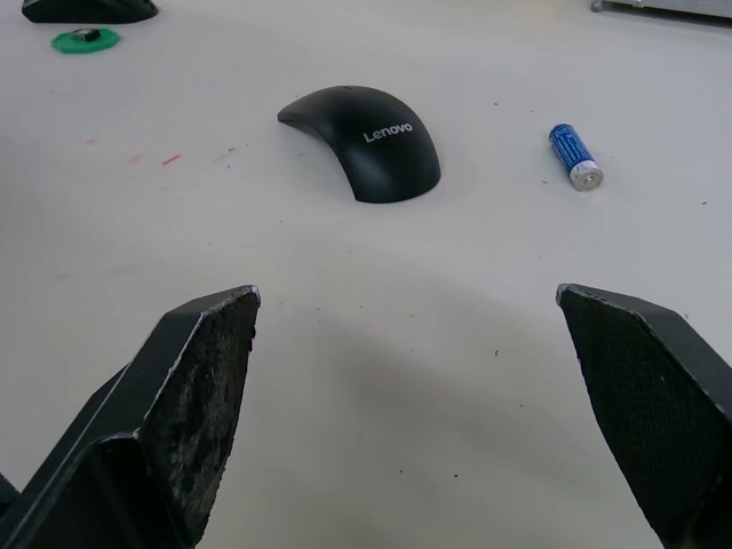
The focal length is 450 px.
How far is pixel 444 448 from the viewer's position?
0.122 metres

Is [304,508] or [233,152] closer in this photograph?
[304,508]

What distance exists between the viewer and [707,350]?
6.6cm

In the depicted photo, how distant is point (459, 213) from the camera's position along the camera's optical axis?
0.674 feet

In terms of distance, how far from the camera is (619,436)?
7.8 centimetres

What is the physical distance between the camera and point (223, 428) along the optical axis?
0.078 meters

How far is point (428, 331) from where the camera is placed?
6.05 inches

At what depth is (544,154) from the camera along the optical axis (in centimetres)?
24.2

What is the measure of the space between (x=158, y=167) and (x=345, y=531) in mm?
198

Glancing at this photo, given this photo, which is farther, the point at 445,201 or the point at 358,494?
the point at 445,201

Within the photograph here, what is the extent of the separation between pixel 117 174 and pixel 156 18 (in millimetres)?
273

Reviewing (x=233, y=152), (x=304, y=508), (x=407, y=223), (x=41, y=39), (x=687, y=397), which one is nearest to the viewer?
(x=687, y=397)

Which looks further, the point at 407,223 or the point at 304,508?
the point at 407,223

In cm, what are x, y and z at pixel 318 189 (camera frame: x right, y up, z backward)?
(-2.3, 4.0, -21.8)

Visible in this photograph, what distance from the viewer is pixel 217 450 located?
75mm

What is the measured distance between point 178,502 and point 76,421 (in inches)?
0.70

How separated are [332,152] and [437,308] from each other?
120 millimetres

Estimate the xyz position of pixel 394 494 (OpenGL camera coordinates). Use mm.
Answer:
(7, -56, -112)

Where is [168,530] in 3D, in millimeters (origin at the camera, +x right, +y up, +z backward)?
(-27, -35, -61)

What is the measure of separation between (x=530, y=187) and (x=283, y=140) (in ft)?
0.441

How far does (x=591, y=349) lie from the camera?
0.290 feet

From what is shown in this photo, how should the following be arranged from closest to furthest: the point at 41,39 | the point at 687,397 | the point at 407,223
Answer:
1. the point at 687,397
2. the point at 407,223
3. the point at 41,39
